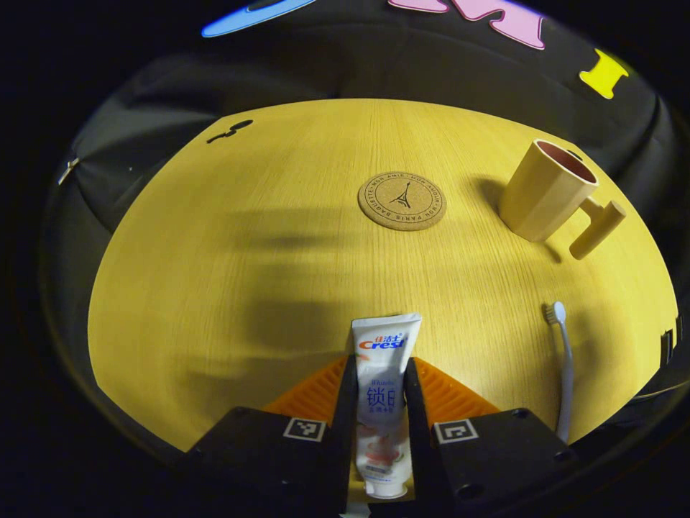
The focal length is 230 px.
distance from camera to point (443, 221)? 0.215 metres
Am I right that point (397, 285) is closer to the camera than point (364, 325), or not? Reply YES or NO. NO
What's the depth to point (494, 403)? 0.116 metres
